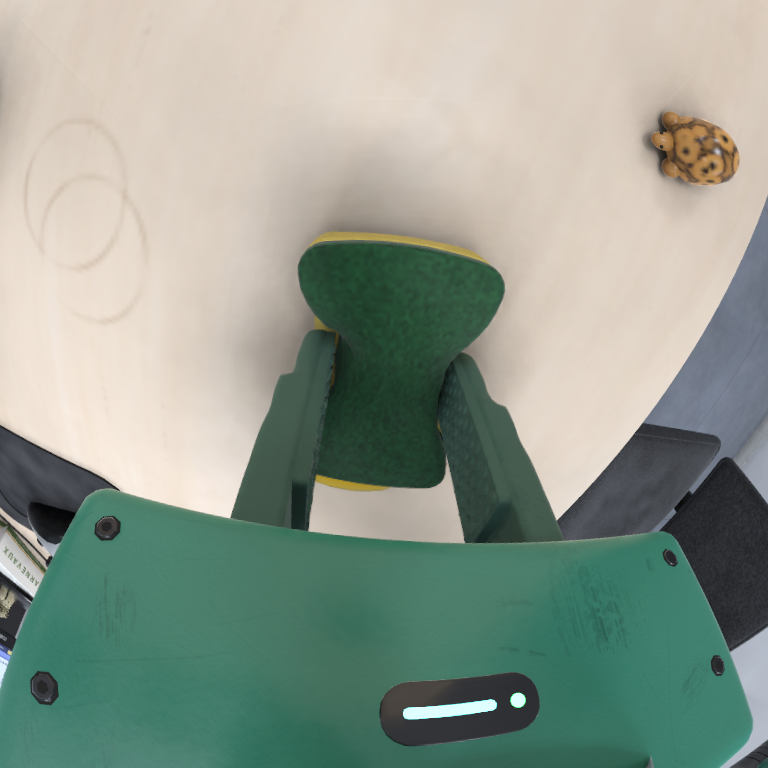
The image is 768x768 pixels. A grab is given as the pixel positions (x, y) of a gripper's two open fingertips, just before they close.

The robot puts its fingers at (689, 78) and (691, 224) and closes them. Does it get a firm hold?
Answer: Yes

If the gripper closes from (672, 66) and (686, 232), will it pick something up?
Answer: Yes

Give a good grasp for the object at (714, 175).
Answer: [[675, 89], [684, 208]]

